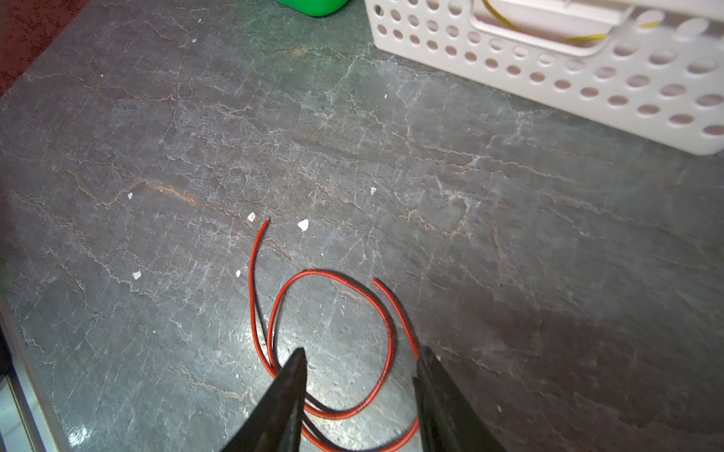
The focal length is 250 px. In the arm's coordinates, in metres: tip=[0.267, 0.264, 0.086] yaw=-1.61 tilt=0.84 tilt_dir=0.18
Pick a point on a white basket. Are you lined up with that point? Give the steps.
White basket: at (645, 83)
Going straight down, the gripper lands at: (384, 347)
Gap right in the image ~ 0.146 m
Gap up in the image ~ 0.125 m
Image right, in the arm's axes = (cos(yaw), sin(yaw)) = (cos(-1.61), sin(-1.61)) = (-0.039, -0.999)
Image up, in the arm's axes = (-sin(yaw), cos(yaw)) = (0.999, -0.039)
Move = gap right * image right + gap up * image up = 0.146 * (-0.039, -0.999) + 0.125 * (0.999, -0.039) = (0.119, -0.151) m
New position = tip + move = (0.267, 0.264) + (0.119, -0.151) = (0.386, 0.113) m
Distance to move = sqrt(0.119**2 + (-0.151)**2) = 0.192 m
Lined up (within 0.02 m)? 0.192 >= 0.02, so no
